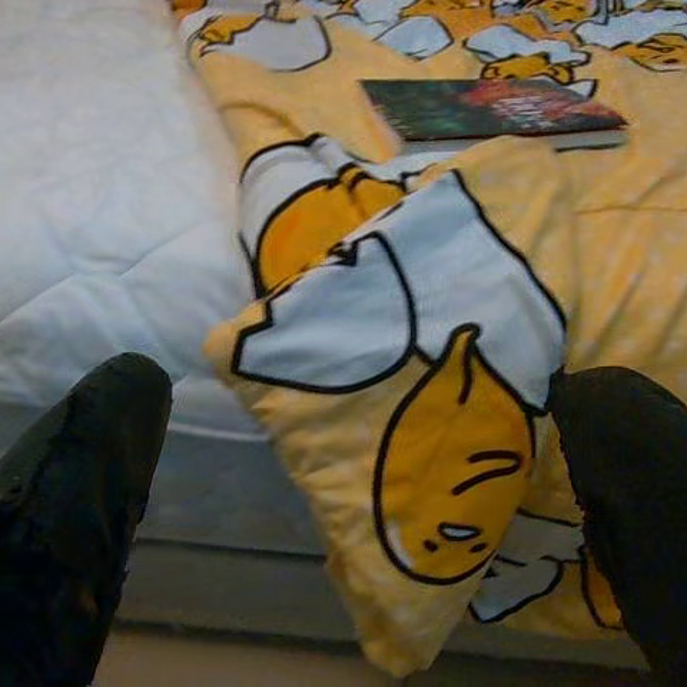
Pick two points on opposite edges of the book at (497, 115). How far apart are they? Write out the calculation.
Actual size ~ 19.2 cm
Opposite edges: (383, 116), (617, 114)
Size in the image = sqrt((617 - 383)**2 + (116 - 114)**2) = 234 px
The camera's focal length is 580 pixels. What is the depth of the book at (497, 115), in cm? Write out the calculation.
Depth = focal length * actual size / size in the image = 580 * 19.2 / 234 = 47.6 cm
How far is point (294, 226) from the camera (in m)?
0.37
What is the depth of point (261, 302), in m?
0.34
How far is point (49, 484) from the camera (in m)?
0.07
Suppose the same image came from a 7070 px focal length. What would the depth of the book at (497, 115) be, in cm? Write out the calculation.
Depth = focal length * actual size / size in the image = 7070 * 19.2 / 234 = 580.1 cm
